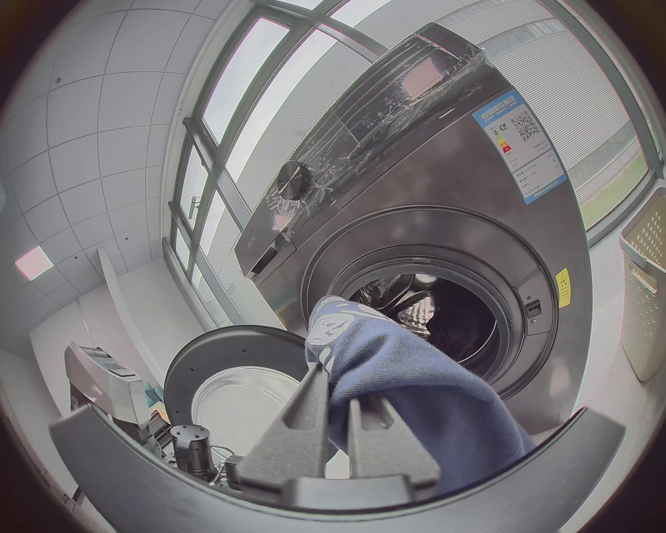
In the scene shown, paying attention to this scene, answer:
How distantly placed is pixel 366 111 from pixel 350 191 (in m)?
0.101

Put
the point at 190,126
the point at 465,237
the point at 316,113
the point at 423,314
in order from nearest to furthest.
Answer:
the point at 465,237, the point at 423,314, the point at 316,113, the point at 190,126

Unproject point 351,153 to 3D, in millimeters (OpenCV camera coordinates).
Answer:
(22, -134, 192)

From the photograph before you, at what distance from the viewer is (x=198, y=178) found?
65.70 inches

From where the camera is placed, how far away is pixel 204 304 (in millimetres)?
3053

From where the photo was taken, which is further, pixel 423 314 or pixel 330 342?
pixel 423 314

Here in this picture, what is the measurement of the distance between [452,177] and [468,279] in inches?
4.82

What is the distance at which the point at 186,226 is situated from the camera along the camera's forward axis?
2296 millimetres

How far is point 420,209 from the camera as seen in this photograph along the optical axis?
0.192 m

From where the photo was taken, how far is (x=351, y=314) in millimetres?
97

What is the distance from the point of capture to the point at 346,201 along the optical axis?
229mm

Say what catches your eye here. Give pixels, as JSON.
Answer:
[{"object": "sweatshirt", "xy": [416, 388]}]

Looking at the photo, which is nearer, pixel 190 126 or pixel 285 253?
pixel 285 253

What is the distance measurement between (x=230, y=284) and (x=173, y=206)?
1745 mm

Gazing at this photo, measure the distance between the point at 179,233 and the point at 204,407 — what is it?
3.378 meters

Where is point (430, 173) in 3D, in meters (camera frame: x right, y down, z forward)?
(0.106, -0.101, 0.168)

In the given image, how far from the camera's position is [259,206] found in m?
0.326

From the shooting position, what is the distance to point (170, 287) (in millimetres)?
2836
